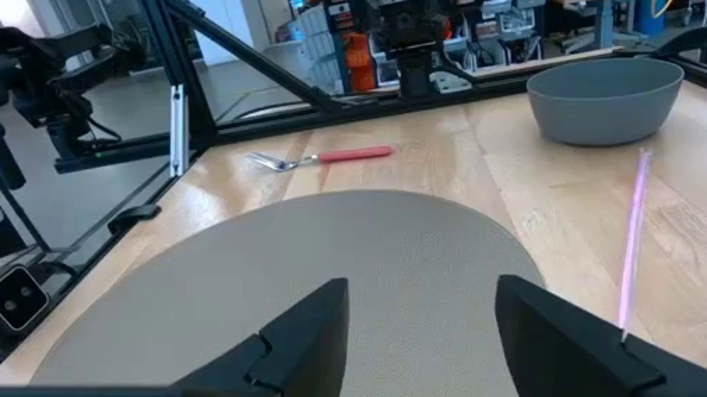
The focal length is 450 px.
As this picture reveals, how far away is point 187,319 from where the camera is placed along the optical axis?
0.371m

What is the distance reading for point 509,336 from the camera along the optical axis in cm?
9.4

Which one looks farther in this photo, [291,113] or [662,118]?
[291,113]

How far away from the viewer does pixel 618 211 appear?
377mm

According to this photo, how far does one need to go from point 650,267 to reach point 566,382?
0.296 meters

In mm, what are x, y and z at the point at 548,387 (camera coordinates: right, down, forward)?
(35, 34, 77)

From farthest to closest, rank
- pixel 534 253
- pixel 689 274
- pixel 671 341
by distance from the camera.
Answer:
1. pixel 534 253
2. pixel 689 274
3. pixel 671 341

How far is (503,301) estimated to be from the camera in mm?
98

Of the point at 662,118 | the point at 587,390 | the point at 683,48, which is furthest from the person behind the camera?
the point at 683,48

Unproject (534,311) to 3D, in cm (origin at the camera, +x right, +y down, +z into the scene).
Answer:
(3.4, 2.1, 8.2)

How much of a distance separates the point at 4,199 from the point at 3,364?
118.44 inches

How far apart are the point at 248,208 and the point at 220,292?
164mm

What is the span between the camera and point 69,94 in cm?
80.9

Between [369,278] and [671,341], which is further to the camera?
[369,278]

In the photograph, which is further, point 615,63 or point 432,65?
point 432,65

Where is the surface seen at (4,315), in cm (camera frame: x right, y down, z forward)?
(-29.0, 9.8, 38.5)

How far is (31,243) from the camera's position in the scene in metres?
3.020

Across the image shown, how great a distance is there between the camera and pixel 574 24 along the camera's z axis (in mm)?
2481

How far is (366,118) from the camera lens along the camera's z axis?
30.01 inches

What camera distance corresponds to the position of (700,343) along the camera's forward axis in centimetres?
24.4

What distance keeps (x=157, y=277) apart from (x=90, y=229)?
23.4cm

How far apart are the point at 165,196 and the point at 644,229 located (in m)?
0.575

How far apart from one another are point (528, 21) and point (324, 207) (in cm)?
216.3
